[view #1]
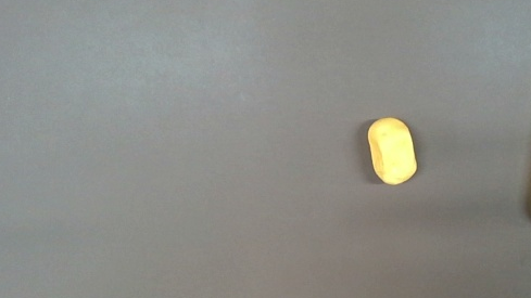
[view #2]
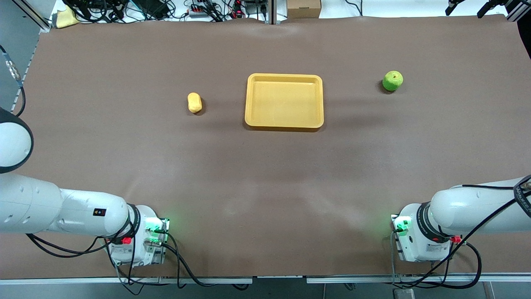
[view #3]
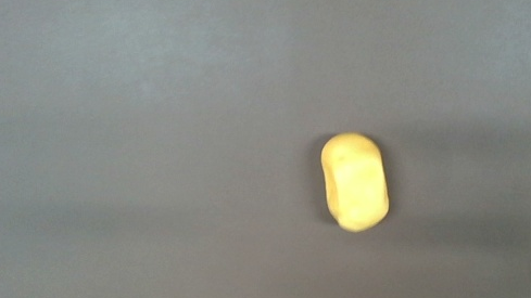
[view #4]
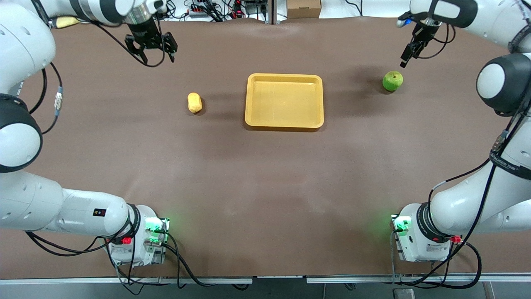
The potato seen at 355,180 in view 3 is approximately 5.7 cm in width.
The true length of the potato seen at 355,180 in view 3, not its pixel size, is 9.1 cm.
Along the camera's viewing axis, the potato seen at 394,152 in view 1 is 56.3 cm out.
